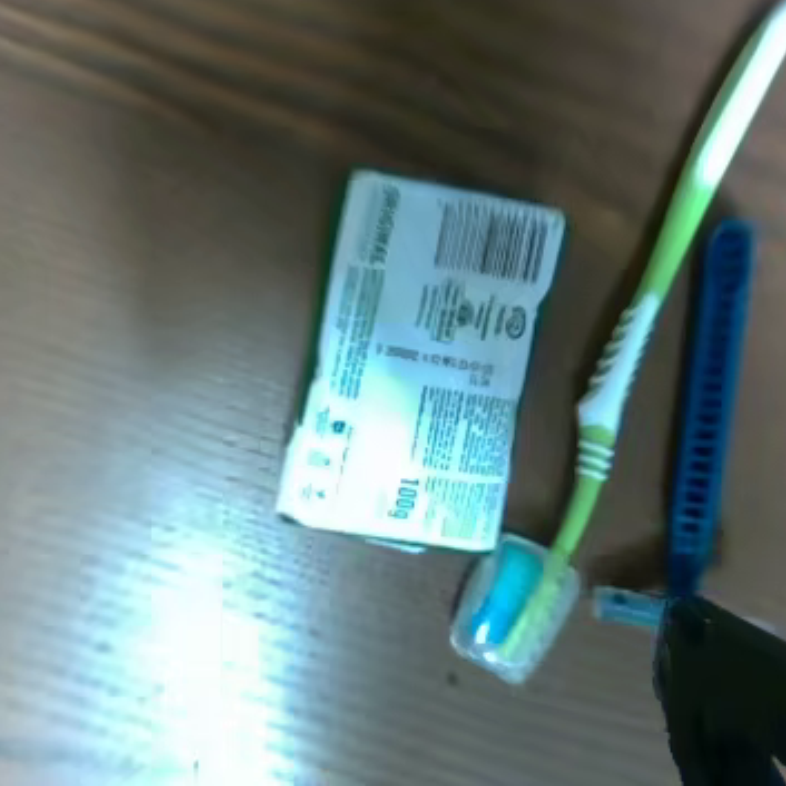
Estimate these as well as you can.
Question: Depth of the green toothbrush from the viewer? Answer in cm. Tell me briefly.
Answer: The depth of the green toothbrush is 18.4 centimetres.

Question: For alignment with the green toothbrush, what lateral step should the arm take? Answer in cm. Use a full sentence.
Answer: The off-center distance of the green toothbrush from the gripper centerline is 12.0 centimetres to the right.

Question: wrist view, fingers at the green toothbrush, up or down? Use a full sentence.
Answer: In the wrist camera frame, the gripper points at the green toothbrush by going up.

